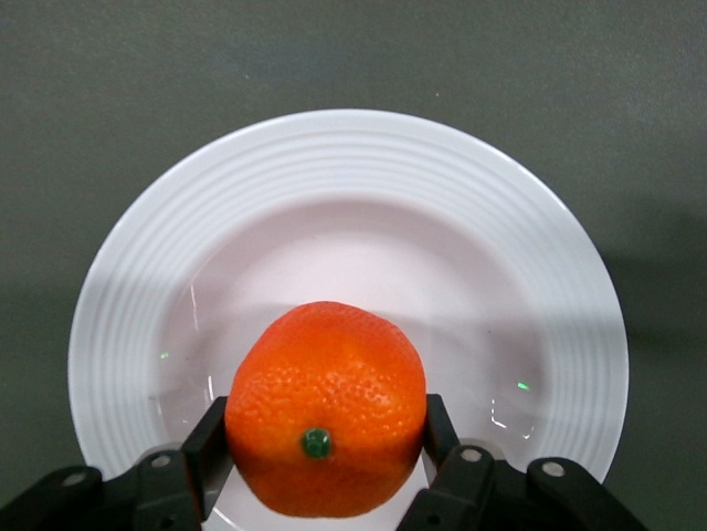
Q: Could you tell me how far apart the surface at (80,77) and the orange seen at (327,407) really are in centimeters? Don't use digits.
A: seventeen centimetres
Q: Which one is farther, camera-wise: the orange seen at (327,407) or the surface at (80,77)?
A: the surface at (80,77)
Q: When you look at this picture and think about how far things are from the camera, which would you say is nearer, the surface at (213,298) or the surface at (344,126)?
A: the surface at (344,126)
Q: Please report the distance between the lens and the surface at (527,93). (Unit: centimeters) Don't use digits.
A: eighteen centimetres
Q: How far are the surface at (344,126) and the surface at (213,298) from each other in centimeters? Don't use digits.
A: nine centimetres
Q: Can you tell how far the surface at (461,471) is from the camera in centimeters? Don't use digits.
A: eleven centimetres
